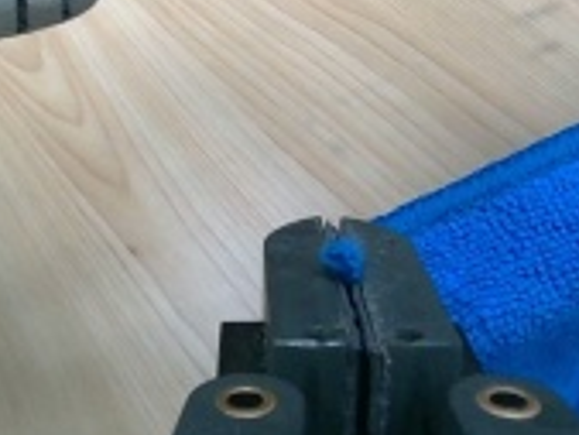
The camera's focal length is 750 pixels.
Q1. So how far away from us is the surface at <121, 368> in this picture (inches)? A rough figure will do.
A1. 8 inches

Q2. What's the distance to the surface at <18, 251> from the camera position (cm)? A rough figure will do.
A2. 24 centimetres

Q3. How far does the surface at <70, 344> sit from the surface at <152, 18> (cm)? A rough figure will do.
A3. 16 centimetres

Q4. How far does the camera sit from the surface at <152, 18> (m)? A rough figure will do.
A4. 0.32 metres

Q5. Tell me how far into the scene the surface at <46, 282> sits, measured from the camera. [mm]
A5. 229 millimetres

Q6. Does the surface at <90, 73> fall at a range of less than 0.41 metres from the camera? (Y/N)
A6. Y

